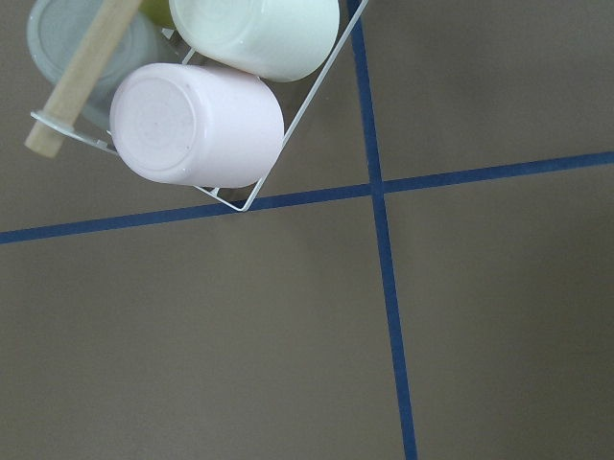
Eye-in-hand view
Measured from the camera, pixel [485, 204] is 0.36 m away.
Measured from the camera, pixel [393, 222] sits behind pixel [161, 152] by 0.15 m.
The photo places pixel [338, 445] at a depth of 0.37 m.
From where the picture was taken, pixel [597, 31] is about 0.35 m away.
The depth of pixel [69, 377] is 0.39 m.
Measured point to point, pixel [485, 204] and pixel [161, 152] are 0.26 m apart.
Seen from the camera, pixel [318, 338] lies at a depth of 0.37 m.
